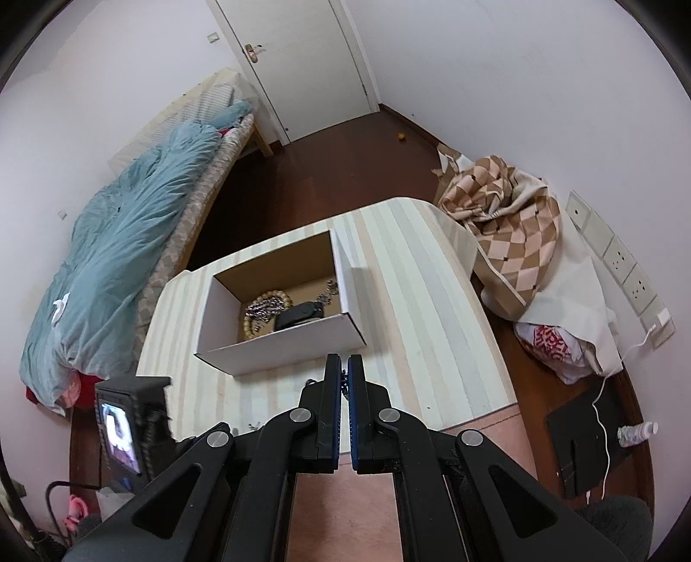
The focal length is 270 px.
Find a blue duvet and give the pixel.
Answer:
(121, 242)

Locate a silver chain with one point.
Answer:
[344, 385]

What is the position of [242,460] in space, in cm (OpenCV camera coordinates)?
(-2.9, 4.8, 6.3)

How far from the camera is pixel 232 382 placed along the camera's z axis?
30.6cm

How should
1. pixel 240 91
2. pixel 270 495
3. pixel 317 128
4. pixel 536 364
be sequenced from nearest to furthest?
1. pixel 270 495
2. pixel 536 364
3. pixel 240 91
4. pixel 317 128

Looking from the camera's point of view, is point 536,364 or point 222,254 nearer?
point 536,364

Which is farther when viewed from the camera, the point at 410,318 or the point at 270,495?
the point at 410,318

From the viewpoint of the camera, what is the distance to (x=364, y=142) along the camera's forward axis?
1.618 m

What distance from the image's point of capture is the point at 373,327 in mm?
292

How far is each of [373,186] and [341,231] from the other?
95.7 cm

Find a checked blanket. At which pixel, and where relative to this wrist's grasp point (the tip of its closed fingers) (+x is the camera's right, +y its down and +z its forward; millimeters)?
(514, 234), offset (445, -193, 449)

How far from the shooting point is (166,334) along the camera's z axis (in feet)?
1.340

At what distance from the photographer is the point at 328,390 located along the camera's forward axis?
9.4cm

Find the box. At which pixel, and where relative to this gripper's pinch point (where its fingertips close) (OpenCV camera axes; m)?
(281, 346), offset (-0.063, 0.016, 0.129)

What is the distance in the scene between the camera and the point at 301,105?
72.14 inches

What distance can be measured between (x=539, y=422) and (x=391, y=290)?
0.563 meters

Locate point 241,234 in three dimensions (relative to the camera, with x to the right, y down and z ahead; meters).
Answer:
(-0.564, -0.329, 1.379)

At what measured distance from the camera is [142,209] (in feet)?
1.976

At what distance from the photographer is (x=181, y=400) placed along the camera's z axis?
1.030 feet

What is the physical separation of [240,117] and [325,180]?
32.88 inches

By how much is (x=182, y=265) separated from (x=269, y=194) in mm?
1006
